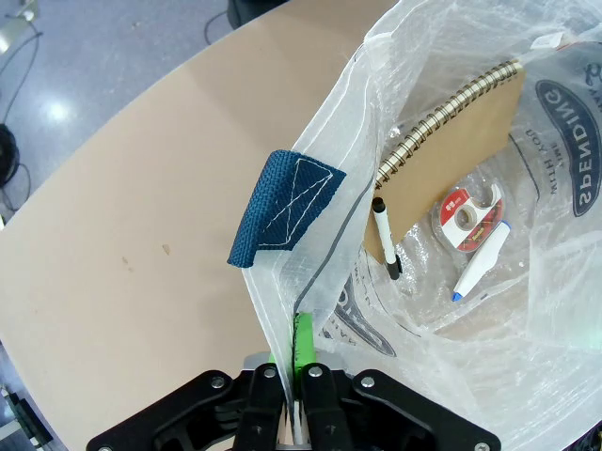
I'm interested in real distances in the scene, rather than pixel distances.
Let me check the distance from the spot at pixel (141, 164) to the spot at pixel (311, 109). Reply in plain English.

approx 215 millimeters

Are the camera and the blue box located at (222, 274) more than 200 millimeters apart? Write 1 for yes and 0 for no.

I don't see a blue box.

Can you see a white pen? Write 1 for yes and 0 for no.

1

